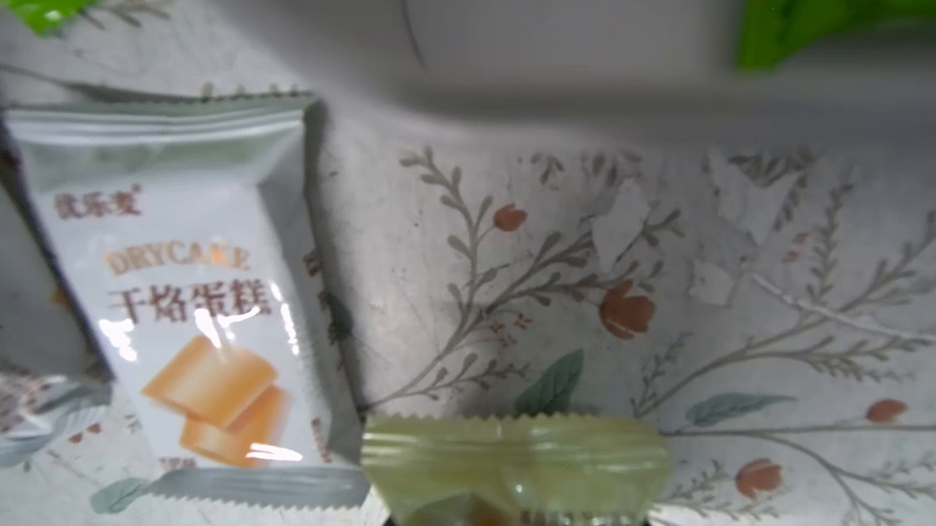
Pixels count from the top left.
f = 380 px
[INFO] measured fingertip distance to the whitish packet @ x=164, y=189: 94 mm
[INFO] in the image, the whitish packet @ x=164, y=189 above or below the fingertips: above
